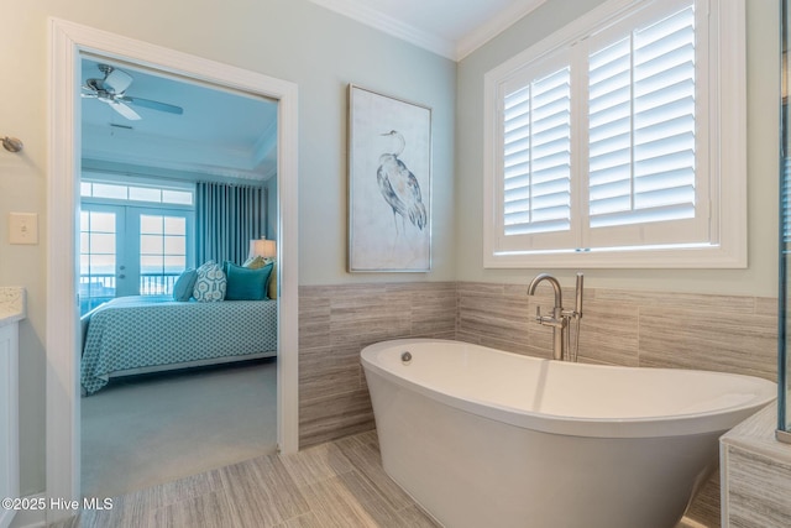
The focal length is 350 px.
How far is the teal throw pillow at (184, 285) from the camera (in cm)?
375.4
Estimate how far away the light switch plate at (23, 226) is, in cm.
146.8
